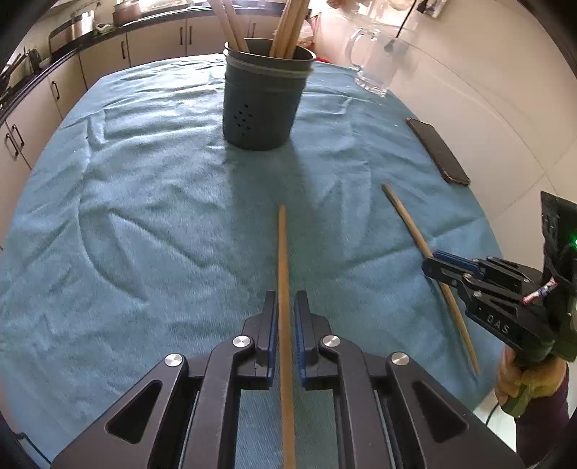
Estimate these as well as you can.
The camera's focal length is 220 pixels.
Is pixel [259, 394] located more distant from the camera compared to pixel [467, 168]? Write 1 for yes and 0 for no.
0
Tell which is farther away: pixel [434, 152] or pixel [376, 159]. Reply in plain English.
The more distant is pixel [434, 152].
Compute the depth of pixel [319, 237] in camera coordinates. A rough figure will do. Reply in plain English.
About 18 centimeters from the camera.
Please give distance of pixel [376, 159] from pixel [319, 237]. A rough figure will do. Reply in plain English.
The distance is about 15 centimeters.
Report the depth value at pixel [161, 153]. A rough figure will do. Reply in plain English.
Around 19 centimeters.
In the actual world, pixel [161, 153] is how far from pixel [467, 168]? A rough figure will do. Reply in plain English.
I'd say 59 centimeters.
At what distance from the camera does pixel [253, 165] appear? A rough figure will do. Reply in plain English.
20 centimeters from the camera.
